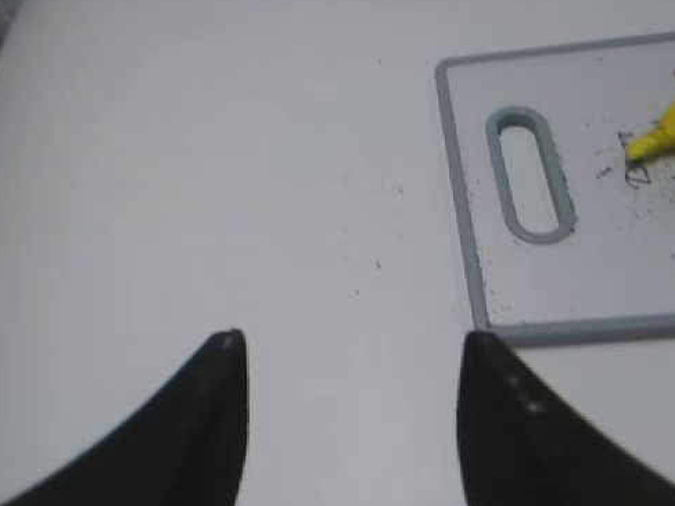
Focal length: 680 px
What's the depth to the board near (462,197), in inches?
16.7 in
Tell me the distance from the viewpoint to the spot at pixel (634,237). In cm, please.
38.9 cm
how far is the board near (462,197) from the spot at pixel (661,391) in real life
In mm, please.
154 mm
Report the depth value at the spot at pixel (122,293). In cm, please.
42.8 cm
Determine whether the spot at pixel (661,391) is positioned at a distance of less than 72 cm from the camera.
yes
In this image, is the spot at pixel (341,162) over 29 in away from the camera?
no
